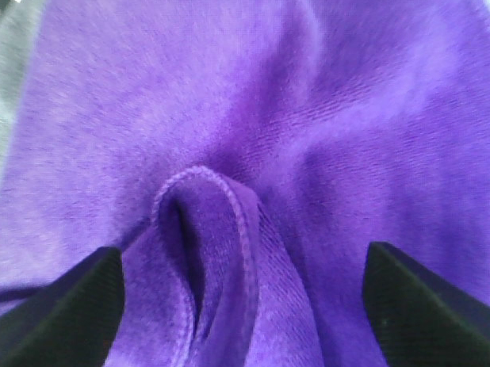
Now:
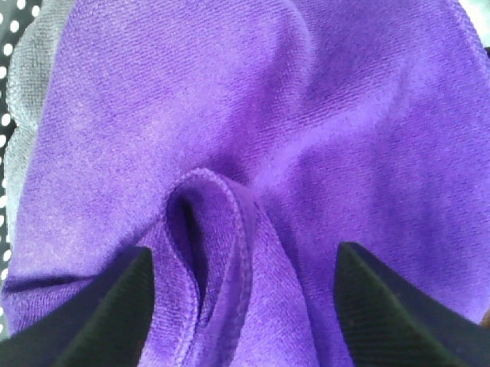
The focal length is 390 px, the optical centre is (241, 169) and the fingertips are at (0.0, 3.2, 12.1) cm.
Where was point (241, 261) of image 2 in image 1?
[245, 273]
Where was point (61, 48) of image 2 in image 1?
[42, 32]
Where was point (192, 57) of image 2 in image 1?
[188, 43]
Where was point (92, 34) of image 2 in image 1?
[77, 16]
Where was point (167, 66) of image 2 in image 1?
[161, 53]
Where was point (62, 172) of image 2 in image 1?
[41, 170]
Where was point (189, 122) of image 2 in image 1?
[184, 115]
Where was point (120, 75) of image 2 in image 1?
[107, 62]
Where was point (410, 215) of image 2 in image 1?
[429, 218]
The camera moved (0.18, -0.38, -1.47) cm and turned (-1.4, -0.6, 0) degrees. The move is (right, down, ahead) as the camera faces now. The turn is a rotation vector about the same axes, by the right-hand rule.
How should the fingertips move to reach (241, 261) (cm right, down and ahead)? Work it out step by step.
In image 1: (245, 273)
Lens distortion: small
Without the rotation = (245, 273) rotated by (1.4, 0.6, 0) degrees = (249, 263)
Disparity in x = 249 - 241 = 8 px, too small to triangulate
Estimated depth ≈ 11.6 cm
Right of the camera = (x - centre x) · depth / focal length = (241 - 241) · 11.6 / 390 = 0.0 cm
Down from the camera = (y - centre y) · depth / focal length = (261 - 169) · 11.6 / 390 = 2.7 cm
From the fingertips = (right, down, depth) - fingertips = (0.0, 2.7, 11.6) - (0.0, 3.2, 12.1) = (0.0, -0.5, -0.5) cm
Between the fingers? yes
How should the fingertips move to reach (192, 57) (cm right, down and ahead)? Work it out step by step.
In image 1: (188, 43)
Lens distortion: small
Without the rotation = (188, 43) rotated by (1.4, 0.6, 0) degrees = (192, 33)
Disparity in y = 33 - 57 = -24 px
Pixels from centre = 33 - 169 = -136 px
Depth = (focal length · move down - pixels from centre · move ahead) / disparity = (390 · (-0.38) - (-136) · (-1.47)) / (-24) = (-148.2 - 199.92) / (-24) = -348.12 / (-24) = 14.5 cm
Right of the camera = (x - centre x) · depth / focal length = (192 - 241) · 14.5 / 390 = -1.8 cm
Down from the camera = (y - centre y) · depth / focal length = (57 - 169) · 14.5 / 390 = -4.2 cm
From the fingertips = (right, down, depth) - fingertips = (-1.8, -4.2, 14.5) - (0.0, 3.2, 12.1) = (-1.8, -7.4, 2.4) cm
Between the fingers? no
